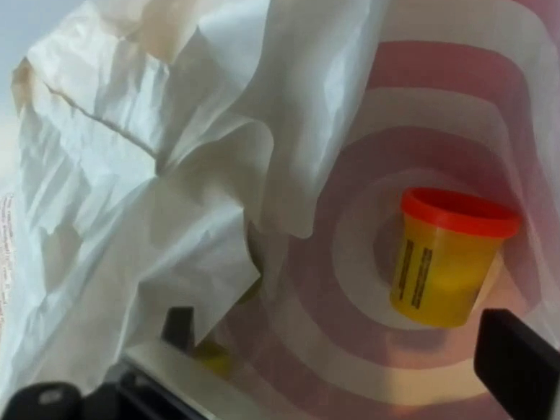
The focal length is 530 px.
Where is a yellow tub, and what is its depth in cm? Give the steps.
Location: (434, 273)
Endpoints: (444, 327), (463, 193)
Apparent span = sqrt((463 - 444)^2 + (327 - 193)^2) = 135 px
Real span ≈ 6.3 cm
Depth = focal length * real span / apparent span = 530 * 6.3 / 135 = 24.7 cm
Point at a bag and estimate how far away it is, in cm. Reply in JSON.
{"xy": [99, 292], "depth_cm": 15.3}
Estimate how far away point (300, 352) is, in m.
0.29
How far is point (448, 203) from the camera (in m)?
0.24
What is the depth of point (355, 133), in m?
0.26
